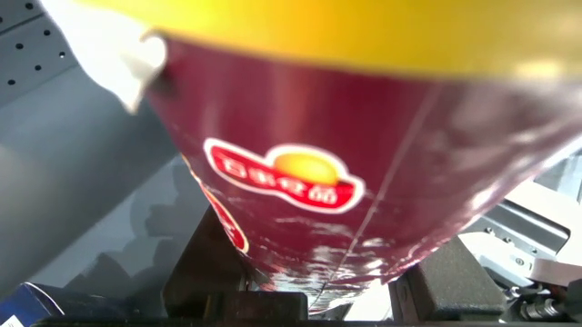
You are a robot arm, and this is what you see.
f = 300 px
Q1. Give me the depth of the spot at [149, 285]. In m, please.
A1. 0.210 m

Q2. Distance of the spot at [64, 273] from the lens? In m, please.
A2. 0.205 m

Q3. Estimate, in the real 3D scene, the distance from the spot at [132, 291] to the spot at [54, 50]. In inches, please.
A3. 9.3 in

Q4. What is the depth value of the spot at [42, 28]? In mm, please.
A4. 262 mm

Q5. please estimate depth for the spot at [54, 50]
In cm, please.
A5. 27.6 cm

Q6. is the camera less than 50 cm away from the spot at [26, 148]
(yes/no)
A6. Yes

